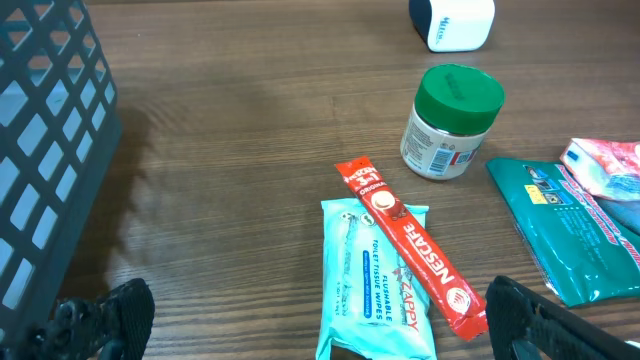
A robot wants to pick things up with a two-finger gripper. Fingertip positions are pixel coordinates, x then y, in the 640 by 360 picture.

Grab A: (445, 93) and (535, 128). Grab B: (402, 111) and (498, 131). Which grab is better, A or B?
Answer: B

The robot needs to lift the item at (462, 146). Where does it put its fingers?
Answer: [[403, 100], [501, 133]]

